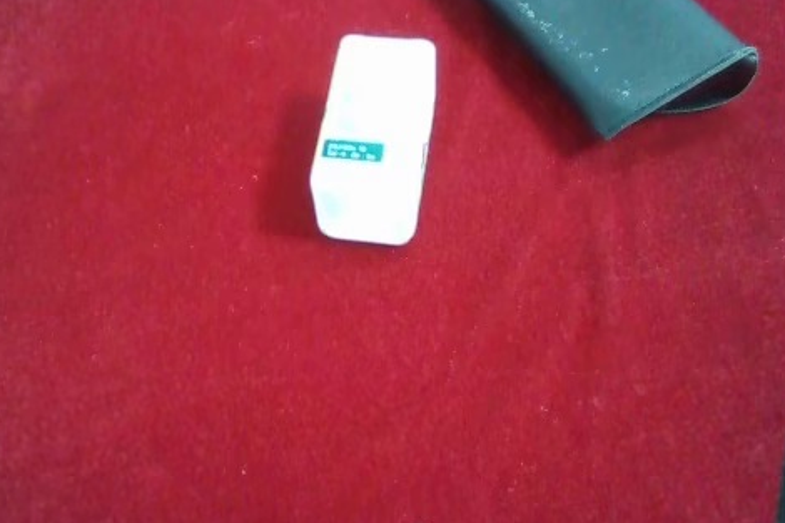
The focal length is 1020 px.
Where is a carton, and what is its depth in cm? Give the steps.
Position in the image: (373, 139)
Opposite edges: (358, 240), (386, 37)
Apparent span = sqrt((386 - 358)^2 + (240 - 37)^2) = 205 px
Real span ≈ 8.7 cm
Distance from the camera = focal length * real span / apparent span = 1020 * 8.7 / 205 = 43.3 cm
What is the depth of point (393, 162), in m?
0.40
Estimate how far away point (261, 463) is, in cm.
37.4
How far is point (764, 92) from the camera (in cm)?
45.7
